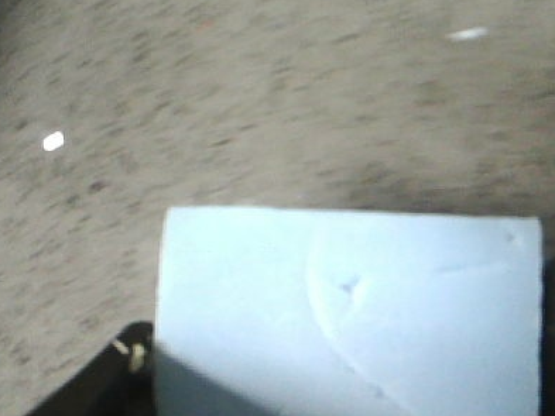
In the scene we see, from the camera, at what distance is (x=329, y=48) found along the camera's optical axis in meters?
0.19

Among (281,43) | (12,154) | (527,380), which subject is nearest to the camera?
(527,380)

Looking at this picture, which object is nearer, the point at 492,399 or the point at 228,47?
the point at 492,399

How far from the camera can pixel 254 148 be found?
0.643ft

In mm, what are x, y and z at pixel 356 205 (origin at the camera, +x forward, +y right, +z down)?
(185, 21, -1)

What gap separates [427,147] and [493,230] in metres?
0.07

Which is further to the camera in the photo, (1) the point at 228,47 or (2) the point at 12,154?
(2) the point at 12,154

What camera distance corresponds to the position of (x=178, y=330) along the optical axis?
0.360ft

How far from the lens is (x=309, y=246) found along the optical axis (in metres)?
0.11

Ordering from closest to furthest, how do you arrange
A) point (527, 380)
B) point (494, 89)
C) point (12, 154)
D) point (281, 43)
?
1. point (527, 380)
2. point (494, 89)
3. point (281, 43)
4. point (12, 154)

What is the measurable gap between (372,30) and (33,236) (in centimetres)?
11.8

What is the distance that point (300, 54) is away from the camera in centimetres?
19.3

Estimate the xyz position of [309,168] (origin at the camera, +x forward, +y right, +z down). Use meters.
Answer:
(0.190, 0.009, -0.011)

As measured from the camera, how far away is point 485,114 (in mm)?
175

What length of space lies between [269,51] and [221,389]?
11.6 centimetres

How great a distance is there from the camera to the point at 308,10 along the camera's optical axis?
0.635 ft

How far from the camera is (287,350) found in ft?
0.35

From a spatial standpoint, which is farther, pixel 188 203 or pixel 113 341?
pixel 188 203

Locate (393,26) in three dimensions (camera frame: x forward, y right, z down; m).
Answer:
(0.185, 0.031, -0.049)

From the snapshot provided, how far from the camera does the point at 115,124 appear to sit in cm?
21.2

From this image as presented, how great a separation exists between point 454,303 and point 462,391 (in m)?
0.01

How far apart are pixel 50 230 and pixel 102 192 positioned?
0.067ft
